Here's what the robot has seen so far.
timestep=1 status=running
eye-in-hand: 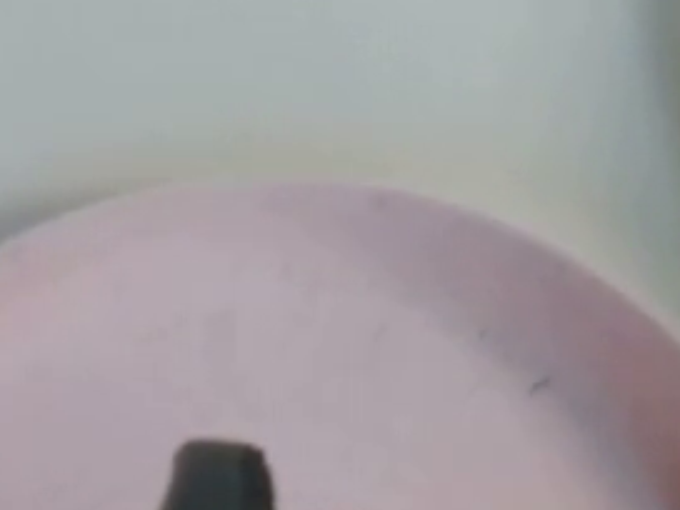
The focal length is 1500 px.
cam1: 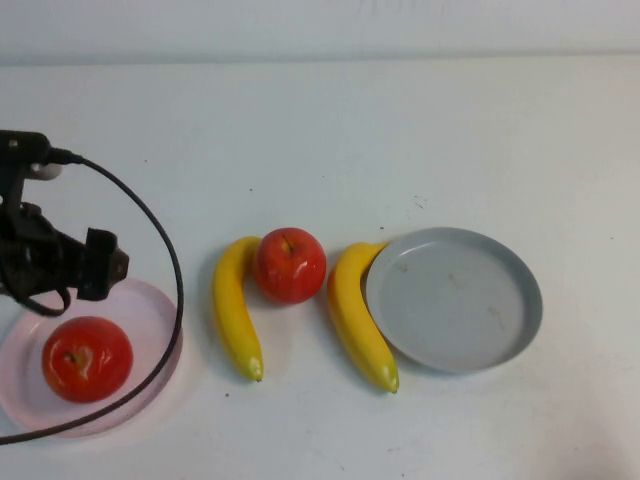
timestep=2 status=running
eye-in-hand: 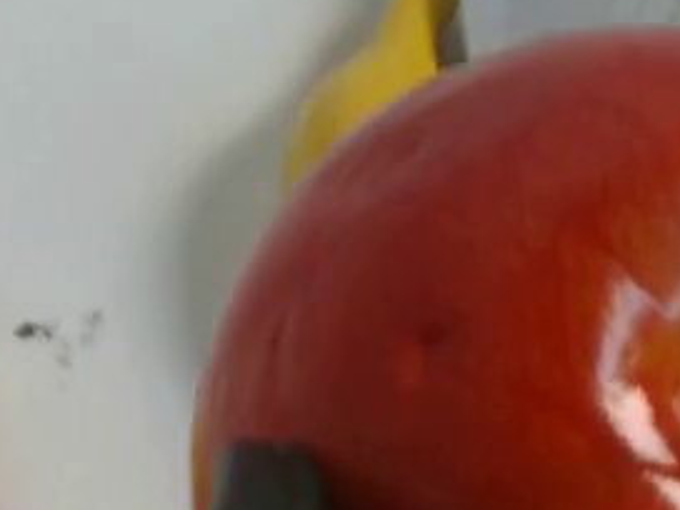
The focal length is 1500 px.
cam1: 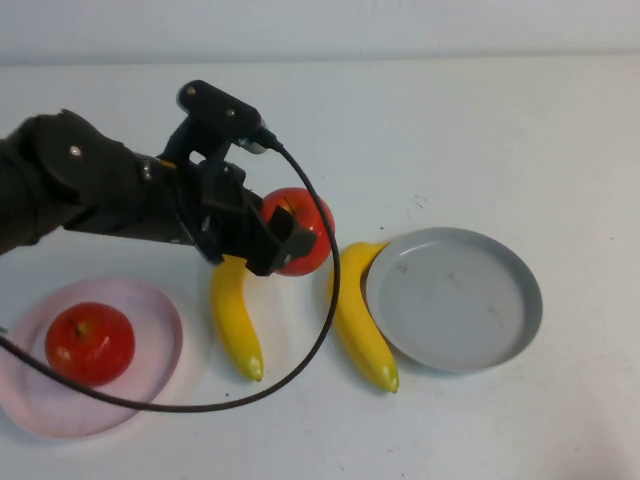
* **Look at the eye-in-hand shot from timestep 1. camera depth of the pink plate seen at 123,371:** 24.9cm
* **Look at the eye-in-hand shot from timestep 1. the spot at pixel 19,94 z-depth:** 26.2cm
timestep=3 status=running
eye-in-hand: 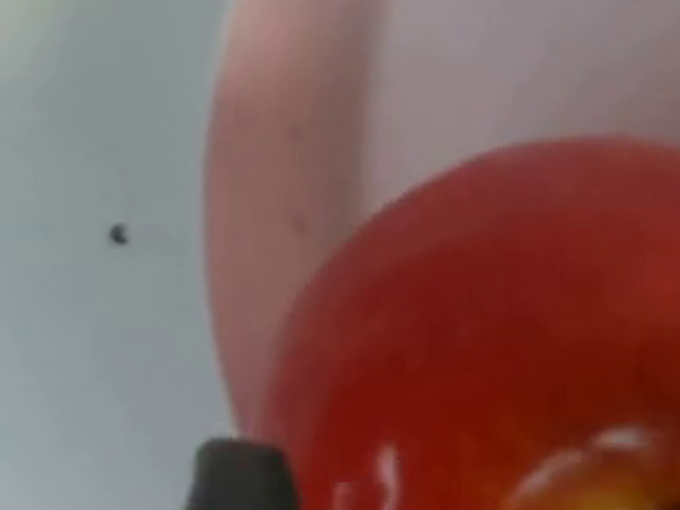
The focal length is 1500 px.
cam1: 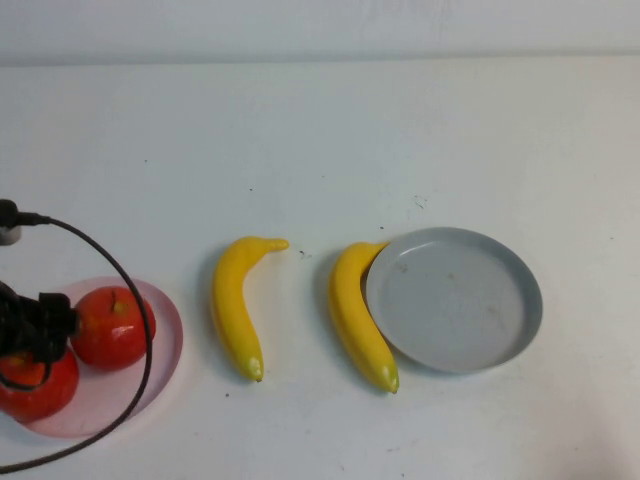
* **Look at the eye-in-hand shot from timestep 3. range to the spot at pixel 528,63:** 21.4cm
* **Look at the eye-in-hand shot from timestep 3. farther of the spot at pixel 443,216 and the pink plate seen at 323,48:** the pink plate seen at 323,48
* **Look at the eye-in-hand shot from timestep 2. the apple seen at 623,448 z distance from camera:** 10.4cm
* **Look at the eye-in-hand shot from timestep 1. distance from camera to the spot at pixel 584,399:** 25.6cm
